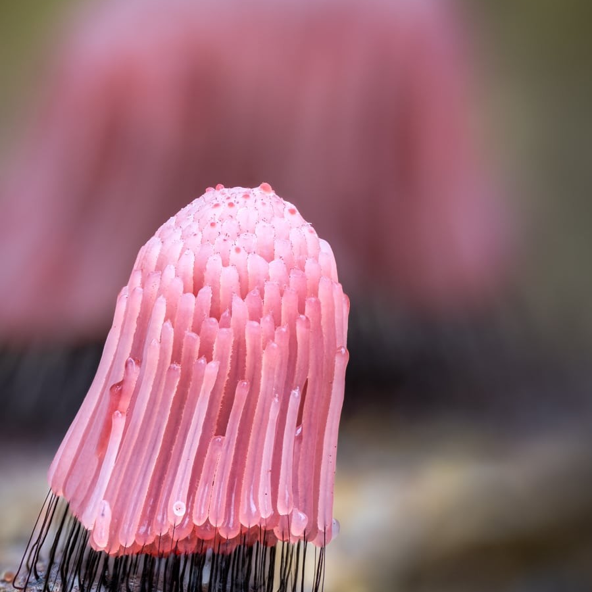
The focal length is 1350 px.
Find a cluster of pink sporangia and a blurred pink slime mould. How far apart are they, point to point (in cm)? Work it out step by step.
Cluster of pink sporangia: at (215, 387), depth ≈ 3.6 cm
Blurred pink slime mould: at (245, 101), depth ≈ 4.6 cm
Gap in the image plane ≈ 0.9 cm
Depth gap = 4.6 - 3.6 = 1.0 cm
Total distance = √(gap in the image plane² + depth gap²) = √(0.9² + 1.0²) = 1.3 cm
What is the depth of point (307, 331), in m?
0.036
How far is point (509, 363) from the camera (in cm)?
4.6
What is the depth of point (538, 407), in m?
0.046
